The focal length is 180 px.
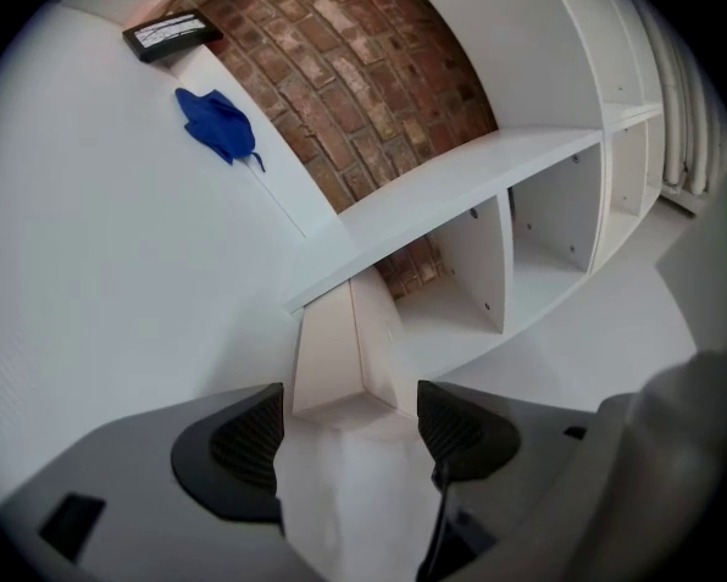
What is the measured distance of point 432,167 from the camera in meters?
0.26

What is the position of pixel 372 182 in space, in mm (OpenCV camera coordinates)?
(23, -248, 388)

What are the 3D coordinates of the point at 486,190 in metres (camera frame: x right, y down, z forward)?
(0.112, -0.091, 0.141)

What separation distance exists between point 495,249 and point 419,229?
116mm

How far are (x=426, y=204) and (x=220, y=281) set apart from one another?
0.652ft

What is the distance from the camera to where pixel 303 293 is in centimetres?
17.7

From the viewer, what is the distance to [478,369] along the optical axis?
14.96 inches

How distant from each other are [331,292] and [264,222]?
15.5 cm

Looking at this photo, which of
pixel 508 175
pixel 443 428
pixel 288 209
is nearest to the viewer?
pixel 443 428

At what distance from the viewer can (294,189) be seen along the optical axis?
299 mm

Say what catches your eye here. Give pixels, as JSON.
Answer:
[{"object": "box", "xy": [331, 359]}]

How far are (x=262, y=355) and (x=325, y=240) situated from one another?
0.18 m

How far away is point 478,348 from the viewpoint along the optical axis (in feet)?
0.96

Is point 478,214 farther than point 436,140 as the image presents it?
No

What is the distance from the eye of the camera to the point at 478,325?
12.49 inches

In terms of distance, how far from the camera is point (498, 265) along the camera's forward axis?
0.20 meters

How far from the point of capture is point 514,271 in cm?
34.6
